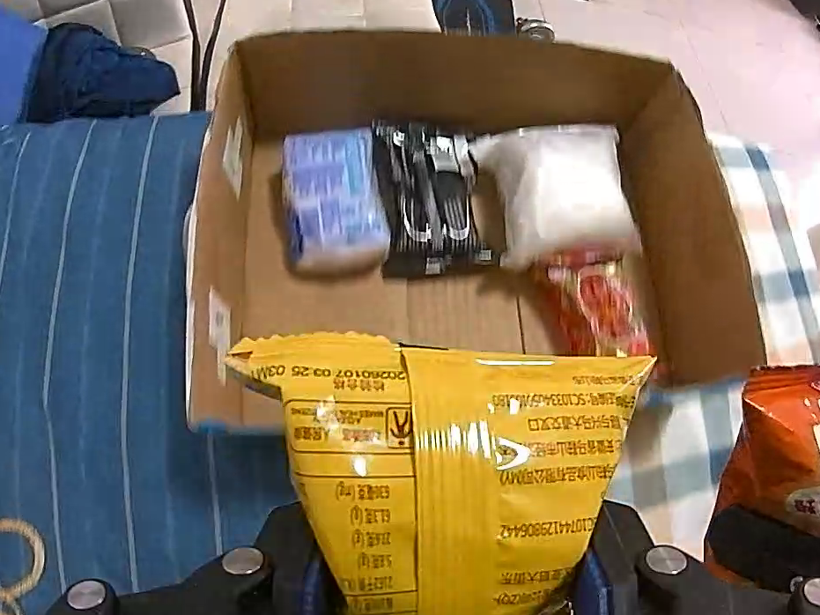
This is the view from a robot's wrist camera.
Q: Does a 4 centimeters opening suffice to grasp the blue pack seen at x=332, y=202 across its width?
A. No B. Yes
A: A
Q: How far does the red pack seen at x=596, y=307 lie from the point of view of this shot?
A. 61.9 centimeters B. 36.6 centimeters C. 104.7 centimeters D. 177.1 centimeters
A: B
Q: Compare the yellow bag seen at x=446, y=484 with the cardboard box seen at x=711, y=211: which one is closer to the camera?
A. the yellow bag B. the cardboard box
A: A
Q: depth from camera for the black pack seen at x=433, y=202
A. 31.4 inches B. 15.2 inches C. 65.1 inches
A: B
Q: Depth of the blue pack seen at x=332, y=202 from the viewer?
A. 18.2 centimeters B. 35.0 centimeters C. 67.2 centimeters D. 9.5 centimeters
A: B
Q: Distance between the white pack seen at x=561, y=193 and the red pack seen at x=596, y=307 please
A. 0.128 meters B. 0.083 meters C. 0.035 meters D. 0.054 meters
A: B
